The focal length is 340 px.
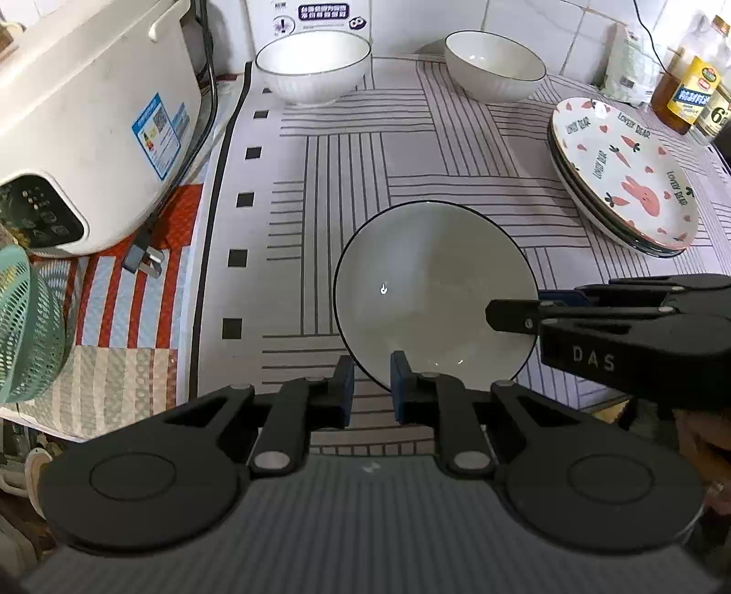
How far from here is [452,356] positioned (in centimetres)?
18.8

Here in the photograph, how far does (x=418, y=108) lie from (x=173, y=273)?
0.944ft

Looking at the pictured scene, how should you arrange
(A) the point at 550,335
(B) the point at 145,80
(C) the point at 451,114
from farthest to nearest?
(C) the point at 451,114, (B) the point at 145,80, (A) the point at 550,335

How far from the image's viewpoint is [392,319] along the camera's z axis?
0.633ft

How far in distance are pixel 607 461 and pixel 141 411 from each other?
276 millimetres

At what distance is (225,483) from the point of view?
0.051 m

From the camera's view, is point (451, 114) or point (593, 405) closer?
point (593, 405)

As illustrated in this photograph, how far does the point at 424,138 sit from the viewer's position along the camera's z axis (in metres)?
0.309

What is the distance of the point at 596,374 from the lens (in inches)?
3.89

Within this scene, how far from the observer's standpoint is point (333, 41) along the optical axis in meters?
0.316

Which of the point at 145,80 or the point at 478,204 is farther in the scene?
the point at 478,204

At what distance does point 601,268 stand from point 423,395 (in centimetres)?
25.1

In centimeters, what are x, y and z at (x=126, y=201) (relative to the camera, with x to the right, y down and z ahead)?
(-19.4, -6.5, 21.7)

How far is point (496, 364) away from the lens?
0.177 meters

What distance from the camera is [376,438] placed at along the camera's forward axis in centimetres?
20.2

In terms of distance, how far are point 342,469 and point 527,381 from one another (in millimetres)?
199

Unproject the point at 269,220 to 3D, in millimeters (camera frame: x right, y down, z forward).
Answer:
(-81, -50, 266)

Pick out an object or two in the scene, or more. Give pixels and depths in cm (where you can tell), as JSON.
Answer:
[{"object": "white rice cooker", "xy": [101, 128], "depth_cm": 16.1}, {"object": "red striped cloth", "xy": [137, 297], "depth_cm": 24.1}, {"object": "striped mat", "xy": [411, 151], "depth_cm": 30.1}, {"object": "green mesh basket", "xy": [28, 329]}]
